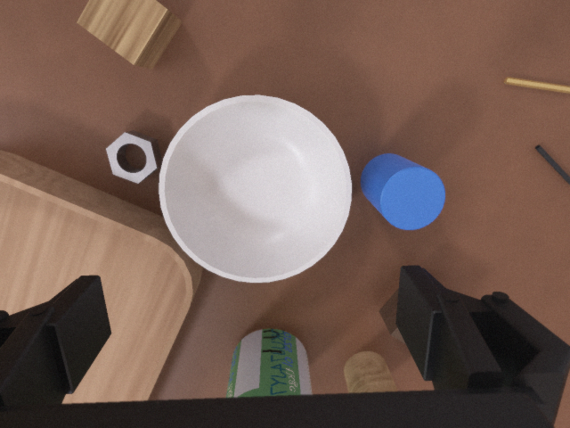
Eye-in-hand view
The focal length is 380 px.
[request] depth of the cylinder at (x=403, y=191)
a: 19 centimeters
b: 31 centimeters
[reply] a: 19 centimeters
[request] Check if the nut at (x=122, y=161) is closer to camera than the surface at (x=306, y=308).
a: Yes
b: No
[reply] a: Yes
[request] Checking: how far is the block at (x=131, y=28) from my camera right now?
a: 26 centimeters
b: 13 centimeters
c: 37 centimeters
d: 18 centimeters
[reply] d: 18 centimeters
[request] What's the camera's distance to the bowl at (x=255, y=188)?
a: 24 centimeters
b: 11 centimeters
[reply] a: 24 centimeters
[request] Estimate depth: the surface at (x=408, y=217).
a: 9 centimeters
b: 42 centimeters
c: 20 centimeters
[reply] c: 20 centimeters
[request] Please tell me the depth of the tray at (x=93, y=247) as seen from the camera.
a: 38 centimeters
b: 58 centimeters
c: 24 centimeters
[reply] c: 24 centimeters
